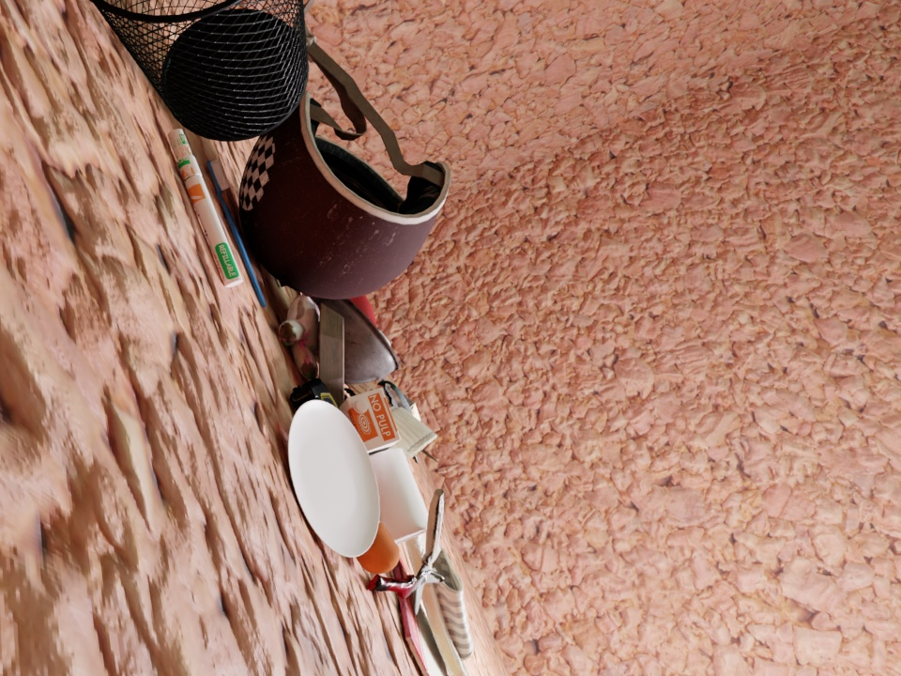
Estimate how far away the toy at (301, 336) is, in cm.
97.0
